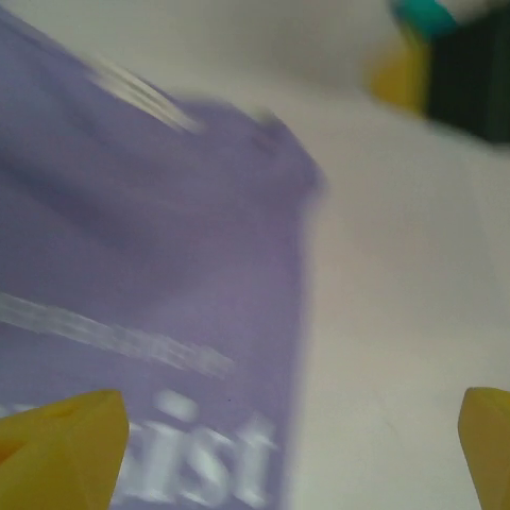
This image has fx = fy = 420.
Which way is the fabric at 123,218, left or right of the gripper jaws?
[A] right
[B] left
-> B
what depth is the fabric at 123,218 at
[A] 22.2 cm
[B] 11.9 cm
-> A
